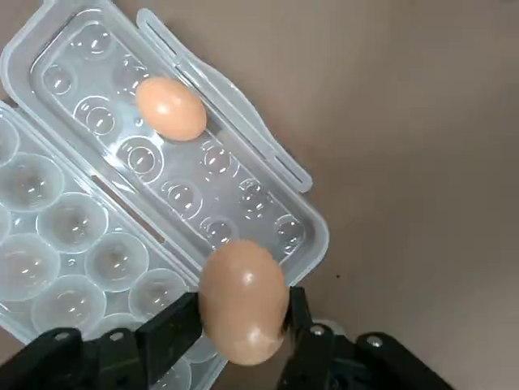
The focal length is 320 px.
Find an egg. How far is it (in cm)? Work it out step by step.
Location: (244, 290)
Edge pixels: (243, 240), (243, 365)
Apparent size = 365 - 240 = 125 px
Physical size ~ 5.5 cm
Depth = focal length * physical size / apparent size = 320 * 5.5 / 125 = 14.1 cm
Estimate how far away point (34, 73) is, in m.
0.263
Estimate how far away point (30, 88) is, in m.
0.261
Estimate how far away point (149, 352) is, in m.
0.097
